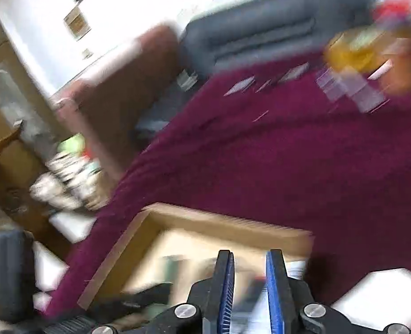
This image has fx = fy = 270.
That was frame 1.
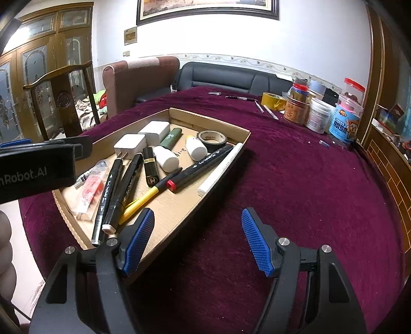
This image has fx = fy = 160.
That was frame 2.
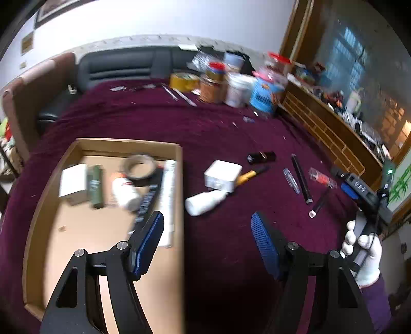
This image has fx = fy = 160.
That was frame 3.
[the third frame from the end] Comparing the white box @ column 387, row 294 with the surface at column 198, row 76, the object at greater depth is the surface at column 198, row 76.
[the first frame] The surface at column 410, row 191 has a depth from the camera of 0.212 m.
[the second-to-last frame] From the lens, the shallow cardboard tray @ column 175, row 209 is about 0.180 m away.
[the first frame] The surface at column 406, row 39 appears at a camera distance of 0.259 m.
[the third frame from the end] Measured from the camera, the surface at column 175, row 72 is 1.657 m away.
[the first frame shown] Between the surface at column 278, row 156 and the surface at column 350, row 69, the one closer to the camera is the surface at column 278, row 156.
